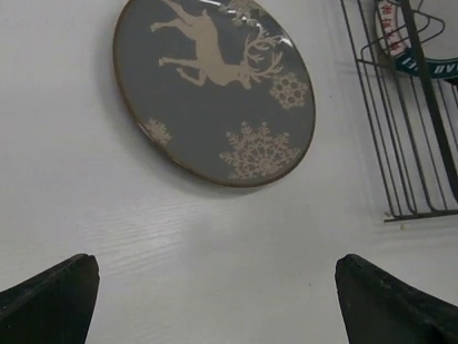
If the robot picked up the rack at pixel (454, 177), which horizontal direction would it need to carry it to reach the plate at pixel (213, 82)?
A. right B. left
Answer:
B.
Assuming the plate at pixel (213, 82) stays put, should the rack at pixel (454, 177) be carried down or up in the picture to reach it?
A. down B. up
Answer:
B.
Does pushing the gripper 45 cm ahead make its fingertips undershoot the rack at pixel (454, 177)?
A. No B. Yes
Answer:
A.
